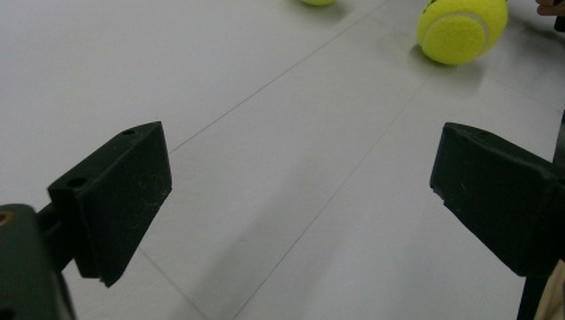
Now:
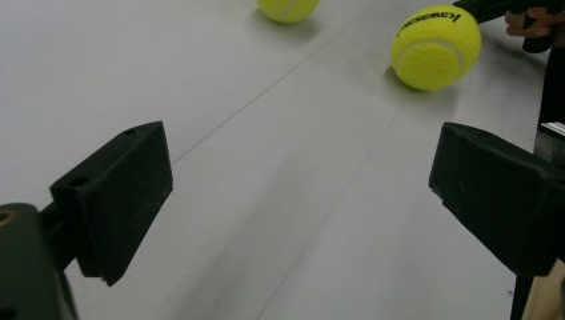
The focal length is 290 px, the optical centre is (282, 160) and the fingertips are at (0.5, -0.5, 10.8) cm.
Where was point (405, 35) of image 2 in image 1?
[432, 10]
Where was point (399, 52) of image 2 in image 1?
[425, 27]
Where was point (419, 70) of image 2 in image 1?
[445, 43]
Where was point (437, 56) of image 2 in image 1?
[463, 28]
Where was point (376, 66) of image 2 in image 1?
[403, 44]
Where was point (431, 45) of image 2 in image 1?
[457, 17]
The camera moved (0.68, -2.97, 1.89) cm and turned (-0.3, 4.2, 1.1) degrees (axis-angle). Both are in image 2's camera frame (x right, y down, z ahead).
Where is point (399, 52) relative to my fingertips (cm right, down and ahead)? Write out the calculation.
In image 1: (425, 27)
Lens distortion: small
Without the rotation = (425, 27) rotated by (0.3, -4.2, -1.1) degrees = (397, 27)
Shift in y = 27 - 52 = -25 px
Pixels from centre = 27 - 160 = -133 px
Depth = (focal length * move down - pixels from centre * move ahead) / shift = (290 * (-2.97) - (-133) * 1.89) / (-25) = (-861.3 - (-251.37)) / (-25) = -609.93 / (-25) = 24.4 cm
Right of the camera = (x - centre x) * depth / focal length = (399 - 282) * 24.4 / 290 = 9.8 cm
Down from the camera = (y - centre y) * depth / focal length = (52 - 160) * 24.4 / 290 = -9.1 cm
Offset = (right, down, depth) - fingertips = (9.8, -9.1, 24.4) - (0.5, -0.5, 10.8) = (9.3, -8.6, 13.6) cm
If I closed now, would that point be between the fingertips? no
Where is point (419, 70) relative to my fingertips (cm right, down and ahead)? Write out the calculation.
In image 1: (445, 43)
Lens distortion: small
Without the rotation = (445, 43) rotated by (0.3, -4.2, -1.1) degrees = (416, 43)
Shift in y = 43 - 70 = -27 px
Pixels from centre = 43 - 160 = -117 px
Depth = (focal length * move down - pixels from centre * move ahead) / shift = (290 * (-2.97) - (-117) * 1.89) / (-27) = (-861.3 - (-221.13)) / (-27) = -640.17 / (-27) = 23.7 cm
Right of the camera = (x - centre x) * depth / focal length = (419 - 282) * 23.7 / 290 = 11.2 cm
Down from the camera = (y - centre y) * depth / focal length = (70 - 160) * 23.7 / 290 = -7.4 cm
Offset = (right, down, depth) - fingertips = (11.2, -7.4, 23.7) - (0.5, -0.5, 10.8) = (10.7, -6.9, 12.9) cm
If I closed now, would that point be between the fingertips? no
